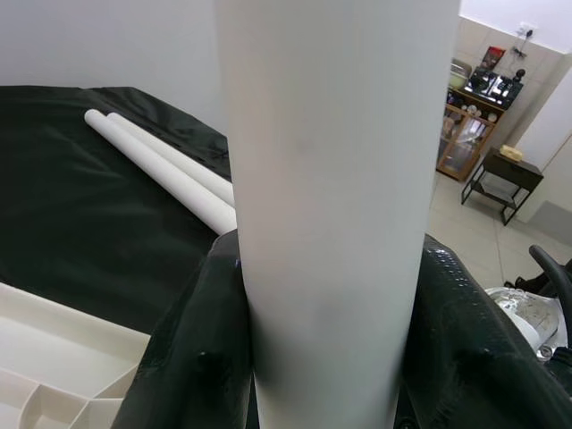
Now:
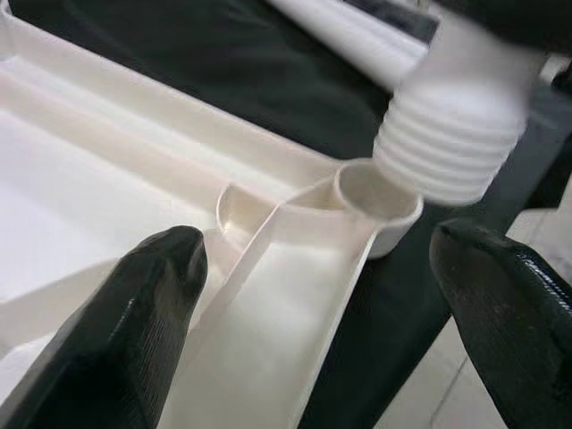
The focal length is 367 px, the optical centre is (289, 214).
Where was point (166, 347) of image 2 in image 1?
on the gripper
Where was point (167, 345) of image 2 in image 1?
on the gripper
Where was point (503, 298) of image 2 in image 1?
on the gripper
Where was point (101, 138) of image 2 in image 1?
out of view
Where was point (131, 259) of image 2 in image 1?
on the gripper
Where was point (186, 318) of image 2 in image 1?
on the gripper
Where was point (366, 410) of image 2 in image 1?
out of view
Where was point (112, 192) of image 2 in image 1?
out of view
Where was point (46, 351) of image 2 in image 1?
on the gripper
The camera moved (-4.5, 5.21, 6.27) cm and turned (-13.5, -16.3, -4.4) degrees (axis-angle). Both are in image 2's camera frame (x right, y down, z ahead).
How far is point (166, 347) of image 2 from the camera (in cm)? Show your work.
Same point in image 1: it moves with the camera, so can't triangulate
Depth by eye ≈ 7.4 cm
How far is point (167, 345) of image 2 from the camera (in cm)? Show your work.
Same point in image 1: it moves with the camera, so can't triangulate
Depth by eye ≈ 7.5 cm
